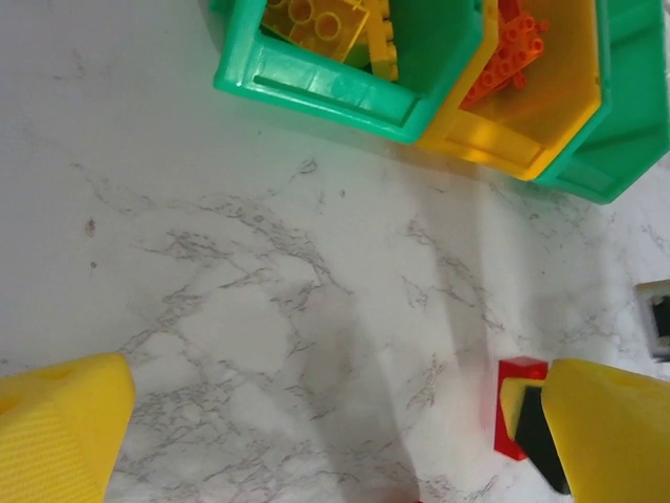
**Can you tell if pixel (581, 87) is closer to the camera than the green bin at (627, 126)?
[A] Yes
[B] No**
A

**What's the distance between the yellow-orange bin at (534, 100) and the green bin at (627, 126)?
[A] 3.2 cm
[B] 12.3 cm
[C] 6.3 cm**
B

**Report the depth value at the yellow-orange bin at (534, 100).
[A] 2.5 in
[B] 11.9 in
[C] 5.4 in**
B

